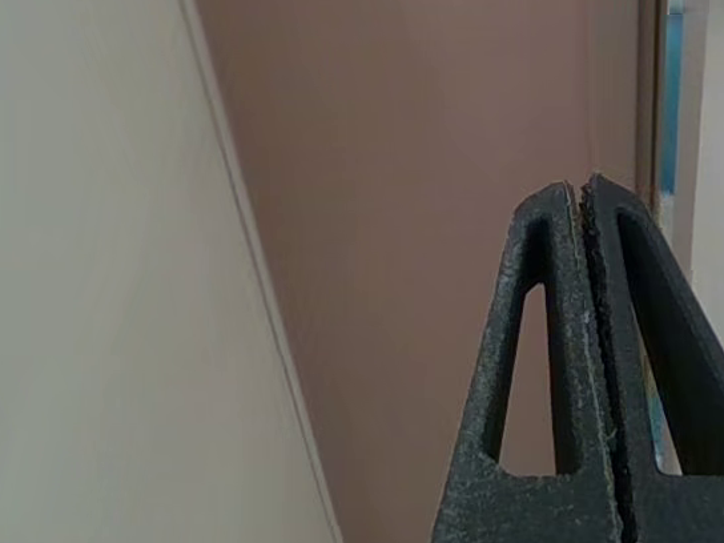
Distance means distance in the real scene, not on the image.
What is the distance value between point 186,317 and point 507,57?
0.310 metres

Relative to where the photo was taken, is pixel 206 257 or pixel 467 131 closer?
pixel 206 257

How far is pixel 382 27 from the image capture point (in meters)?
0.613

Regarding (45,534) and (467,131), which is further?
(467,131)

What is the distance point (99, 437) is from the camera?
34.5 centimetres

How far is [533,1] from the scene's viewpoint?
23.37 inches

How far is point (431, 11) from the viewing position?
1.977ft

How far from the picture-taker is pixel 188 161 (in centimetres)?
48.4

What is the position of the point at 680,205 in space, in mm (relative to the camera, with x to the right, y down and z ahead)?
(220, -46, 566)

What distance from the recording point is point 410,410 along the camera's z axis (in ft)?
2.704

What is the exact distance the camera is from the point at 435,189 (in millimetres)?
686

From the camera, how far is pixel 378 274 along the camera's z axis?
2.415 ft

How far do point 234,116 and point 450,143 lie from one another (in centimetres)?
16.2

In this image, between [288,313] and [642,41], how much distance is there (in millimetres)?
377

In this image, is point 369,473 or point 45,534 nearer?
point 45,534

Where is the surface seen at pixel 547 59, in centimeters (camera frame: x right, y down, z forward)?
(13.8, -15.8, 61.7)

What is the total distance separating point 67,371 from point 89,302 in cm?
3.4

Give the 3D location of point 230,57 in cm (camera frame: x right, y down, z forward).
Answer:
(-9.1, -15.4, 63.3)

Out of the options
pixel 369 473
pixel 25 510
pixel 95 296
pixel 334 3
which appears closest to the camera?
pixel 25 510

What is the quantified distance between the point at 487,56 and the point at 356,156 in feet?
0.422

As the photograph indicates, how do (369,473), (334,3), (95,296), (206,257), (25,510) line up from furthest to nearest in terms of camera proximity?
(369,473) > (334,3) > (206,257) > (95,296) > (25,510)

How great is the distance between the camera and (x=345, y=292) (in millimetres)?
747

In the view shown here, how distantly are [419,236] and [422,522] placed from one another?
1.170 feet
